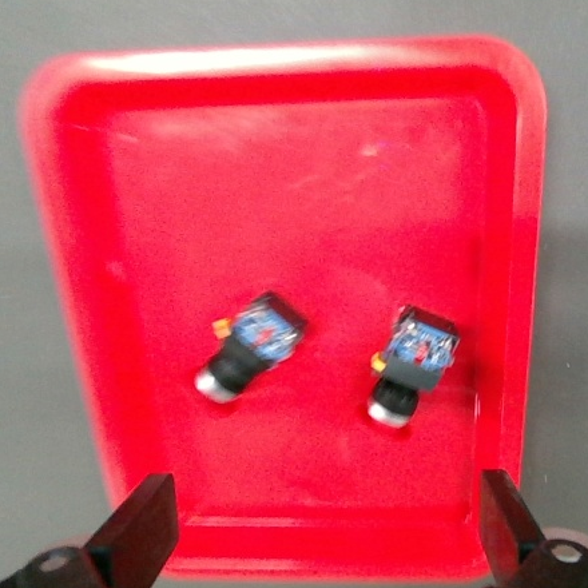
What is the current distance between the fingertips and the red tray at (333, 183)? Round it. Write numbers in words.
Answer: nineteen centimetres
